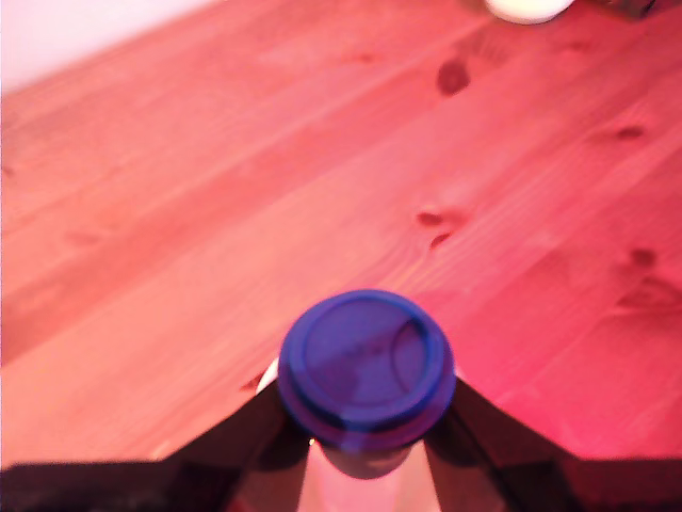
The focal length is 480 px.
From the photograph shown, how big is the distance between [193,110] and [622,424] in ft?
1.01

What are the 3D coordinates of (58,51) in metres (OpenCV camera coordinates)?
(-0.209, -0.152, 0.361)

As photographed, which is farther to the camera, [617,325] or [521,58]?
[521,58]

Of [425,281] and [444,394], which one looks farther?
[425,281]

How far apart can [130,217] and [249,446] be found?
239 millimetres

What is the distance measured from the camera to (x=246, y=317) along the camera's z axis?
258mm

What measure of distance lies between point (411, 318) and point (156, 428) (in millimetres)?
182

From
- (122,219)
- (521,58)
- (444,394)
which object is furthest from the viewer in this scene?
(521,58)

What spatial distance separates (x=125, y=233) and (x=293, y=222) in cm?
9.9

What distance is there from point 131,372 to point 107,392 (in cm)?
1.4

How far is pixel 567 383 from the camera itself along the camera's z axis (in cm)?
23.7

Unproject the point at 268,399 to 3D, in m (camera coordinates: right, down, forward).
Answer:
(-0.015, 0.030, 0.103)

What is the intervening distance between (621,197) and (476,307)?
117 millimetres

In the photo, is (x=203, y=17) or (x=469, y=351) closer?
(x=469, y=351)

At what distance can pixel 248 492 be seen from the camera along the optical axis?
8.0 cm

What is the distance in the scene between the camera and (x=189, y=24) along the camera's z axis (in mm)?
374

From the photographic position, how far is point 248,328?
0.836 ft

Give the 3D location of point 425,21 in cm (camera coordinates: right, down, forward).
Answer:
(6.5, -17.8, 36.9)

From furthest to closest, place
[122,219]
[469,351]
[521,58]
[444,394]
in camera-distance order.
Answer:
[521,58], [122,219], [469,351], [444,394]

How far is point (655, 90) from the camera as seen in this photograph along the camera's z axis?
1.080ft

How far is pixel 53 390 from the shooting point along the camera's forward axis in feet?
0.79

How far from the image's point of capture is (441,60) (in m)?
0.35

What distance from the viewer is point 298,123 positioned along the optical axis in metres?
0.32
